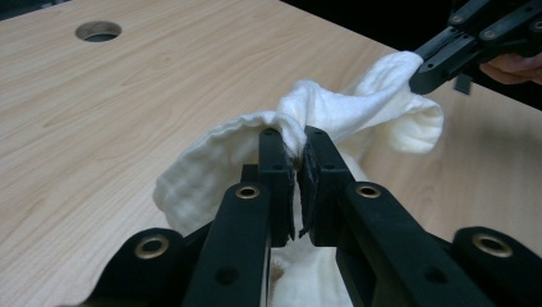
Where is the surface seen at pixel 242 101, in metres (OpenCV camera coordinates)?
(-0.030, -0.053, 0.285)

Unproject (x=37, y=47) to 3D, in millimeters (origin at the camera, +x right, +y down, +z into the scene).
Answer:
(-250, -113, 295)

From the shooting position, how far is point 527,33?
163 millimetres

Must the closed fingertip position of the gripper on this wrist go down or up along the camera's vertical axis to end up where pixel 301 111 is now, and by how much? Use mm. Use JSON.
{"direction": "up", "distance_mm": 21}

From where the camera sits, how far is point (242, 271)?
0.167 ft

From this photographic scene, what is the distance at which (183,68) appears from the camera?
12.04 inches

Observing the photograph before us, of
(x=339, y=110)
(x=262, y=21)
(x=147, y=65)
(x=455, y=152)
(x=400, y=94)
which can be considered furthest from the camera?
(x=262, y=21)

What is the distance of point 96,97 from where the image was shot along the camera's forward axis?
260mm

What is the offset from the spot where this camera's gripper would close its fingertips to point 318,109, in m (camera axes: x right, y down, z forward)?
(0.013, -0.023, 0.021)

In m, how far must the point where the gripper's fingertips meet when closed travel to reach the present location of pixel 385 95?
0.073

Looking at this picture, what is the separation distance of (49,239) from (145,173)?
71mm

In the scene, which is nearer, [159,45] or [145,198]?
[145,198]

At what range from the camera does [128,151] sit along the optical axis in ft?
0.745

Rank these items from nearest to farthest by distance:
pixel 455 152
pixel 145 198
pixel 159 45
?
pixel 145 198
pixel 455 152
pixel 159 45

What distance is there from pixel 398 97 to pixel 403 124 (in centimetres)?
2.3

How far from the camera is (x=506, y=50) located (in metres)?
0.169

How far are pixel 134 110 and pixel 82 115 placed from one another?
43 millimetres

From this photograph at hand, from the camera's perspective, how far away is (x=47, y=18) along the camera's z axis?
0.331 m

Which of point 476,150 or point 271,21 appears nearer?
point 476,150

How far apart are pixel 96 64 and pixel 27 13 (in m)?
0.138

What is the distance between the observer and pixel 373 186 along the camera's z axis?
0.252 feet

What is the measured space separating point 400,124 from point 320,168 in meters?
0.121

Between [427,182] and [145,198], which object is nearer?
[145,198]

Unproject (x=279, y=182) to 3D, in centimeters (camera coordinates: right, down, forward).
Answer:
(0.2, 0.8, 8.2)

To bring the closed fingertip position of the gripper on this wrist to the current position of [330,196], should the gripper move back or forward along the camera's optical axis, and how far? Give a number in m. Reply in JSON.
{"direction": "back", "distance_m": 0.031}

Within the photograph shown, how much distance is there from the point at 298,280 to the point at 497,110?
0.340 meters

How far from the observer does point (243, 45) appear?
0.353m
